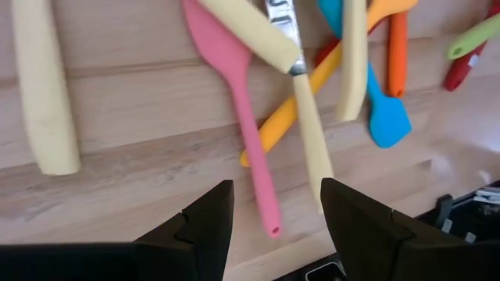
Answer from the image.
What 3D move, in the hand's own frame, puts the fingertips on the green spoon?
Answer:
Right by 7.3 inches / up by 2.8 inches / forward by 5.4 inches.
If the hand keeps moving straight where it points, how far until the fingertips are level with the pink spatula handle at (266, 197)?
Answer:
2.6 inches.
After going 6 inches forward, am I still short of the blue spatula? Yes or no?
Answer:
No.
